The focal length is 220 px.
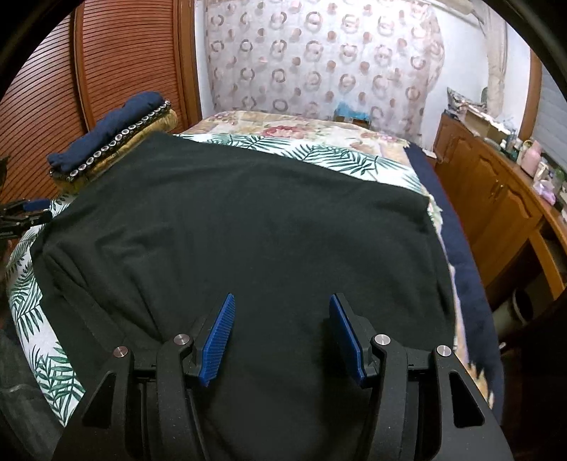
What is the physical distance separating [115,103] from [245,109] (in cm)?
156.3

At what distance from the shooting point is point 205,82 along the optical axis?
6.244 feet

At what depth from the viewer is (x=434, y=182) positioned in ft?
3.137

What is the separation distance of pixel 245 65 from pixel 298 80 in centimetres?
55.3

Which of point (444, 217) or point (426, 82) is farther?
point (426, 82)

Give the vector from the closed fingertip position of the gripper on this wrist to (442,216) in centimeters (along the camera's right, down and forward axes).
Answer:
(61.2, -12.2, 56.7)

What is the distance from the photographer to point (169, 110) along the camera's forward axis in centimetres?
41.9

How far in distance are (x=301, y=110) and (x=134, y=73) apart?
1.557 metres

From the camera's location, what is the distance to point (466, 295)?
432 millimetres

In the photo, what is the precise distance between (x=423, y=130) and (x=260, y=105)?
63.58 inches

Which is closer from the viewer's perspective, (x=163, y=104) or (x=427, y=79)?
(x=163, y=104)

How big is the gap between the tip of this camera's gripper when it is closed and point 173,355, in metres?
0.077

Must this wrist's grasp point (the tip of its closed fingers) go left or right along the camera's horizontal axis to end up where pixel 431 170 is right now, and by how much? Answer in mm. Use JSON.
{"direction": "right", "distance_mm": 877}

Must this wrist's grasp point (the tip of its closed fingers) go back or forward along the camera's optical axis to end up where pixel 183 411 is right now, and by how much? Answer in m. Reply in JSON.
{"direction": "back", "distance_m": 0.088}

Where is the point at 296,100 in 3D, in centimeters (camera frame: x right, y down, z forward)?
(14.0, -130.8, 184.4)

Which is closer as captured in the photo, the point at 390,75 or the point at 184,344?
the point at 184,344

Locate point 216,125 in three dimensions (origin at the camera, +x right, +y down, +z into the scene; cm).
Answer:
(-41.5, -72.3, 126.7)

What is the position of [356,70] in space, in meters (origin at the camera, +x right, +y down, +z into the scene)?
(0.657, -1.475, 1.486)

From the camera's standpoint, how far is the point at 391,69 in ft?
4.496

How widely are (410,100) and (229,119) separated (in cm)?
158.5

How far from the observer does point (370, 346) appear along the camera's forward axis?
6.9 centimetres

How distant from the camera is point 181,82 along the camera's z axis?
3.568 feet

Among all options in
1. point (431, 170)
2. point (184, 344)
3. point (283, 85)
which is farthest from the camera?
point (283, 85)

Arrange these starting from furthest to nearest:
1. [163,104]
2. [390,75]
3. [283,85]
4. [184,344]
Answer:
[283,85], [390,75], [163,104], [184,344]

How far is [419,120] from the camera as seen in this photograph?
1.584m

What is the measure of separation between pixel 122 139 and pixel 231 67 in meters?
2.093

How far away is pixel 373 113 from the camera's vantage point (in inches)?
67.26
